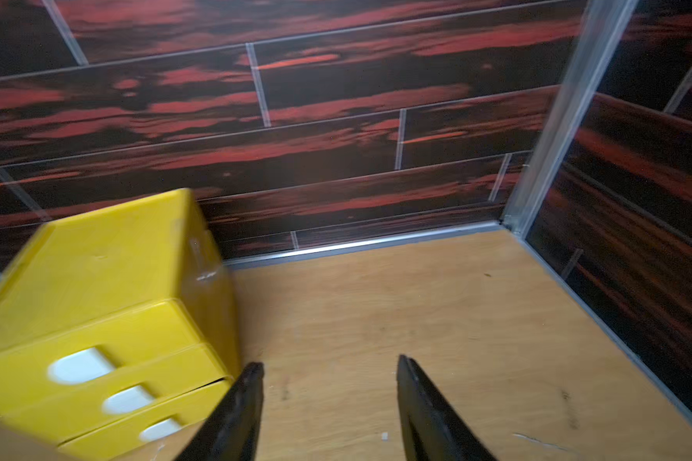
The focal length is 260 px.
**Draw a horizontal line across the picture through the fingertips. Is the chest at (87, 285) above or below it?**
Above.

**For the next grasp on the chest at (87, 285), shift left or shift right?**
Left.

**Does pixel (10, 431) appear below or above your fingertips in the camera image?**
Below.

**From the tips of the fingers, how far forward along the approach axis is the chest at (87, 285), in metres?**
0.142 metres.

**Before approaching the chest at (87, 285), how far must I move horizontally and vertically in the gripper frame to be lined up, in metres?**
Left: 0.237 metres, then down: 0.077 metres.

